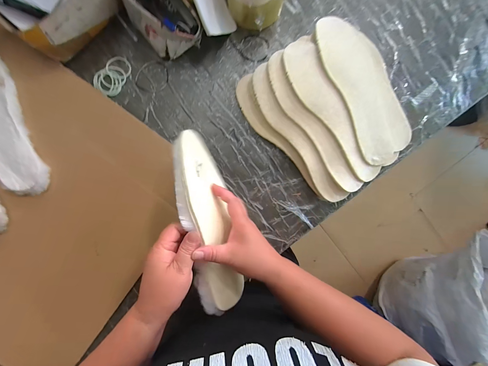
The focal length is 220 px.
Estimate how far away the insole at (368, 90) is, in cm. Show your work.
Edges: (326, 16), (391, 164)
Real size: about 29.0 cm
Apparent size = sqrt((391 - 326)^2 + (164 - 16)^2) = 162 px
Depth = focal length * real size / apparent size = 220 * 29.0 / 162 = 39.4 cm
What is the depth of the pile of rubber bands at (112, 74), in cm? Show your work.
Edges: (125, 58), (101, 91)
Real size: about 7.9 cm
Apparent size = sqrt((125 - 101)^2 + (91 - 58)^2) = 41 px
Depth = focal length * real size / apparent size = 220 * 7.9 / 41 = 42.4 cm
